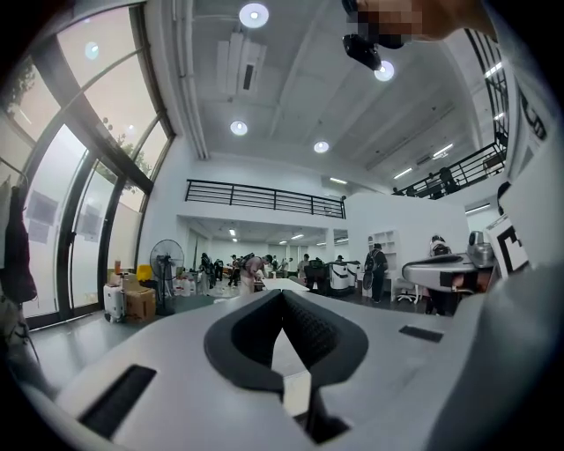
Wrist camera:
The spot at pixel (378, 298) is it farther from camera than the spot at pixel (214, 166)? True or false?
false
The spot at pixel (278, 144) is it farther from camera than the spot at pixel (353, 111)? True or false?
true
The spot at pixel (374, 279) is it farther from camera than the spot at pixel (280, 189)? True or false?
false
So how far is the spot at pixel (292, 284) from the spot at pixel (280, 189)? No need to be exact. Write numbers in words.
three hundred sixty-eight centimetres
The spot at pixel (292, 284) closer than 440 centimetres to the lens? True or false?
true
Calculate the distance from the spot at pixel (353, 111) to the spot at pixel (374, 279). No need to be exact. Write numbers in words.
five hundred eighty-five centimetres
How far apart are the spot at pixel (378, 298) and the spot at pixel (214, 166) in real space, point to point? No need to be exact. Write numbers in words.
six hundred seventy-seven centimetres
